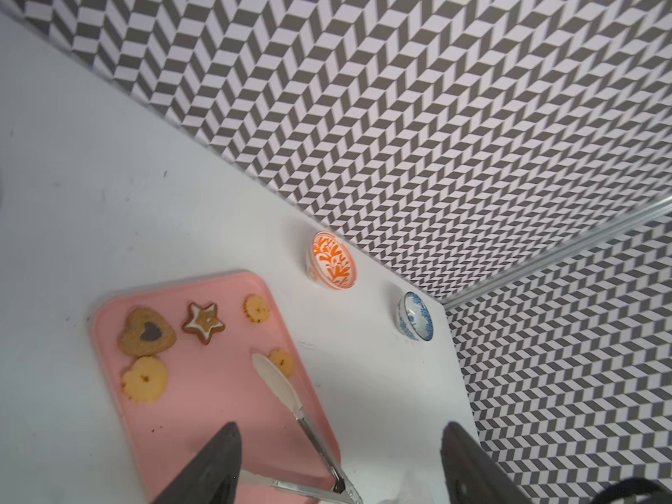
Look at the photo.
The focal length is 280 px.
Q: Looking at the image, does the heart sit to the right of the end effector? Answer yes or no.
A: No.
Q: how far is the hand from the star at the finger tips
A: 12.3 inches.
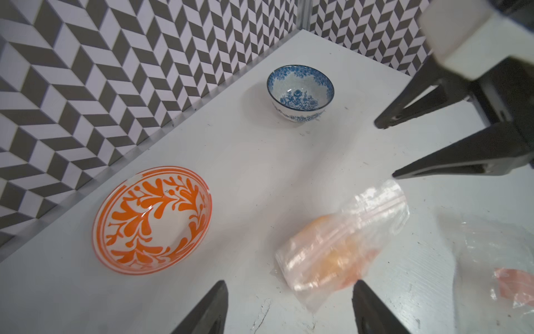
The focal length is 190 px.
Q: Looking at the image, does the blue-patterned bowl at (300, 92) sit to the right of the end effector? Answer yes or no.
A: Yes.
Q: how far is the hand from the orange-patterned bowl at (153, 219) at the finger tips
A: 9.1 inches.
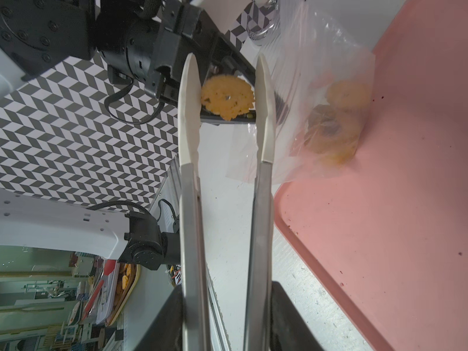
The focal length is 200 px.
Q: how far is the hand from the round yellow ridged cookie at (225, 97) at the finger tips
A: 5.3 inches.
